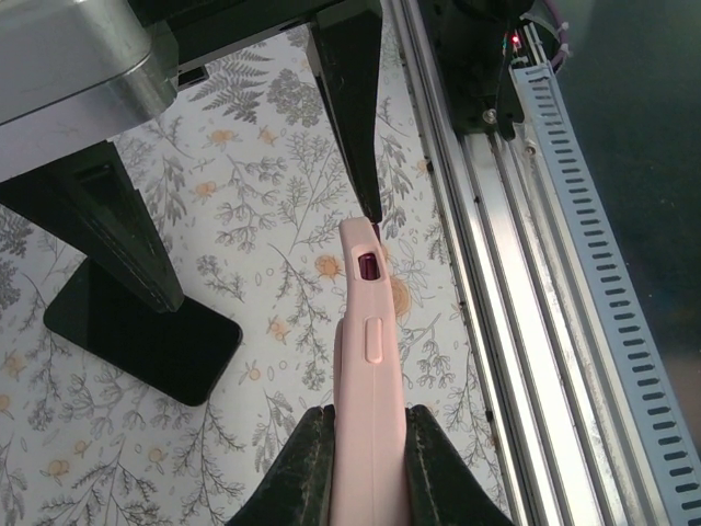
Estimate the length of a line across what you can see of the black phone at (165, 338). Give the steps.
Actual size ~ 14.6 cm
Edges: (66, 284), (223, 370)
Size in the image = sqrt((223 - 66)**2 + (370 - 284)**2) = 179 px
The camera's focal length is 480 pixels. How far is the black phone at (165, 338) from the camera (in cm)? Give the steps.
Depth = focal length * actual size / size in the image = 480 * 14.6 / 179 = 39.2 cm
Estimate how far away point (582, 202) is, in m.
0.434
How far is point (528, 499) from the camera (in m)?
0.344
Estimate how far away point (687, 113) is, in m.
0.479
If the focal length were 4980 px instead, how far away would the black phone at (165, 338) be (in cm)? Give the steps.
Depth = focal length * actual size / size in the image = 4980 * 14.6 / 179 = 406.2 cm
